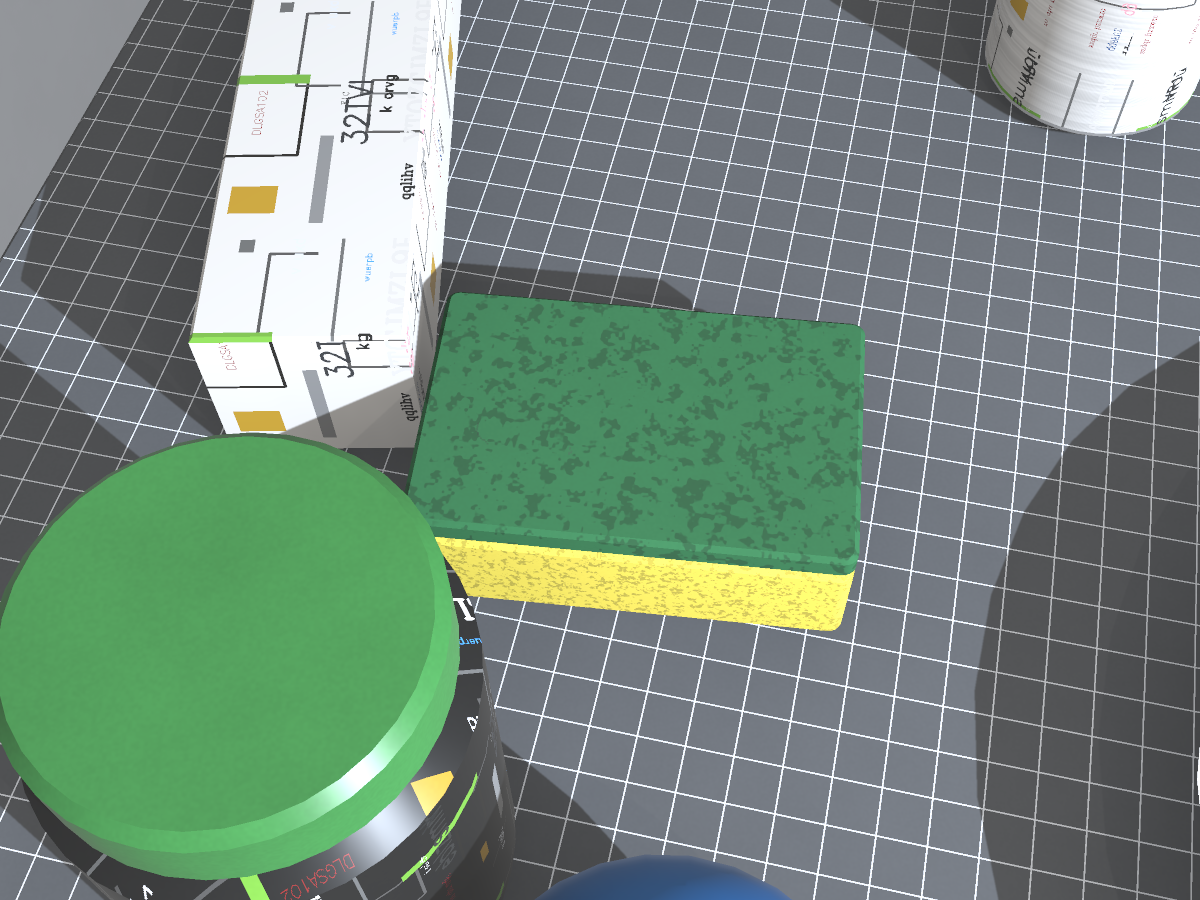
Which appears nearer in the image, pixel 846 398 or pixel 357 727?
pixel 357 727

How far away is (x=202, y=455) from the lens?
20.9cm

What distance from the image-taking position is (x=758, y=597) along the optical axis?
0.288 metres

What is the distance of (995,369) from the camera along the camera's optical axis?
33.3cm

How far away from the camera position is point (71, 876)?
0.900 feet

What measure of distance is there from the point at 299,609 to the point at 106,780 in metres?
0.032

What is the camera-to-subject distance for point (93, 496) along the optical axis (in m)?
0.205

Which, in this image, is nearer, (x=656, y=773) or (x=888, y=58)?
(x=656, y=773)

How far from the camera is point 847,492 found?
0.280m

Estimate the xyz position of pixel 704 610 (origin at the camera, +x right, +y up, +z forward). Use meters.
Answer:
(0.021, -0.032, 0.295)

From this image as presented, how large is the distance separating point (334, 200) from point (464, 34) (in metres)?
0.105

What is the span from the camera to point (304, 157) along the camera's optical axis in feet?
1.038

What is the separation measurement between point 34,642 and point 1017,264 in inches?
9.52

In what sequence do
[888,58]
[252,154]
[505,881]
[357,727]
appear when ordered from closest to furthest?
[357,727] < [505,881] < [252,154] < [888,58]

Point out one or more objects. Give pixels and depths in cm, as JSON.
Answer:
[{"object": "jar", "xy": [254, 685], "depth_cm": 19.0}]

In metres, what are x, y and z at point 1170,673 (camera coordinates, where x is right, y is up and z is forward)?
(0.112, -0.044, 0.292)

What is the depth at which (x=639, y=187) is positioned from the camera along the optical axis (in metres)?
0.364

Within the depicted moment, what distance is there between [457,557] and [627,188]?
11.9cm
